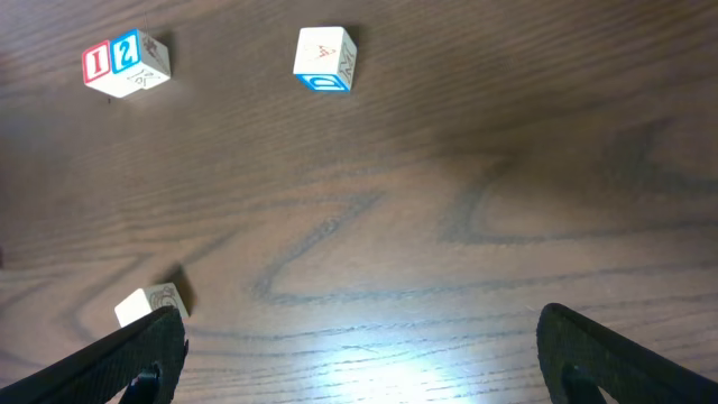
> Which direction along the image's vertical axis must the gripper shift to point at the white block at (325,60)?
Go up to aim at the white block at (325,60).
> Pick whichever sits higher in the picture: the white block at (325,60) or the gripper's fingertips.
The white block at (325,60) is higher in the picture.
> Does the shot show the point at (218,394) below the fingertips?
Yes.
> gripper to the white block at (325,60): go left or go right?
left
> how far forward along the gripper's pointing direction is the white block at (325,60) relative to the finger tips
I'd say 0.167 meters.
